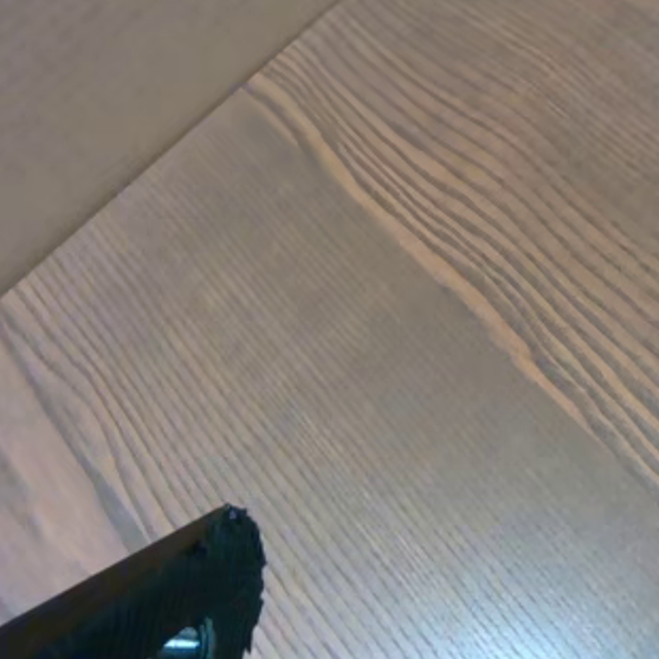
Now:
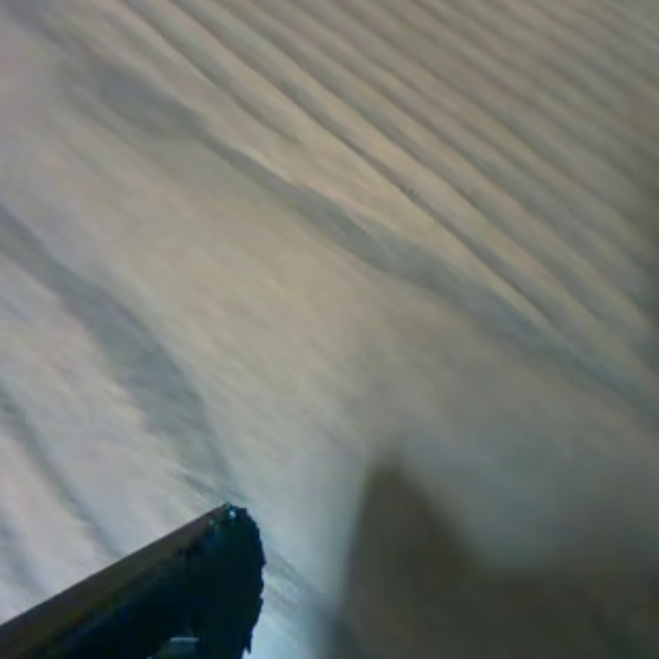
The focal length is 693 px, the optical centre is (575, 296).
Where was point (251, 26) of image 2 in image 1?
out of view
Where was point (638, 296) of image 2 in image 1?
out of view
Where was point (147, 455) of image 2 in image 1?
out of view
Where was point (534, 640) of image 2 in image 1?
out of view
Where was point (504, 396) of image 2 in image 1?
out of view
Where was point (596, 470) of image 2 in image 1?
out of view
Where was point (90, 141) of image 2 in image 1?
out of view
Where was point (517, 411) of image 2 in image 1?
out of view
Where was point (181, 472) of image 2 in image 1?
out of view
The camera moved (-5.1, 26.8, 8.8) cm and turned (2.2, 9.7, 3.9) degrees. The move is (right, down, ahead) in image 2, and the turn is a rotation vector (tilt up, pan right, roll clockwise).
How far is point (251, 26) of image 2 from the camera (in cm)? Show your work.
In image 1: out of view, so can't triangulate
Depth by eye ≈ 16.9 cm
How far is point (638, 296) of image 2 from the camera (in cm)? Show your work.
In image 1: out of view, so can't triangulate
Depth by eye ≈ 14.0 cm
